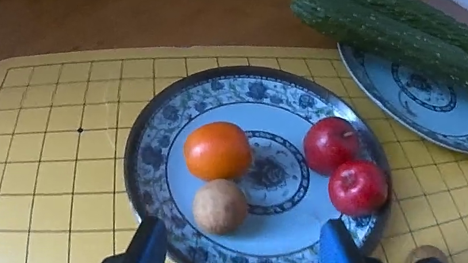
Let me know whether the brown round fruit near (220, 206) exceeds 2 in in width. no
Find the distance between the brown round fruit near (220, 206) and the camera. 15 cm
